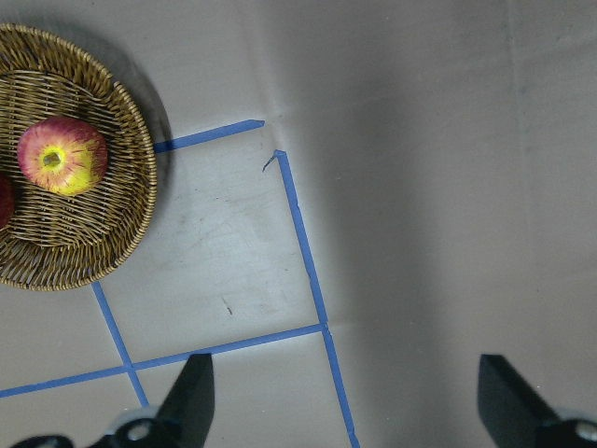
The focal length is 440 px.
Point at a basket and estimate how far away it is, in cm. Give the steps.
Pixel: (61, 242)
Edges: (78, 48), (78, 287)
Span in pixels = 287 − 48 = 239 px
Actual span ≈ 22.4 cm
Depth = focal length × actual span ÷ span in pixels = 440 × 22.4 ÷ 239 = 41.2 cm
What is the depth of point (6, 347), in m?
0.493
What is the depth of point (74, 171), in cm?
38.3
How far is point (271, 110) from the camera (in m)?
0.419
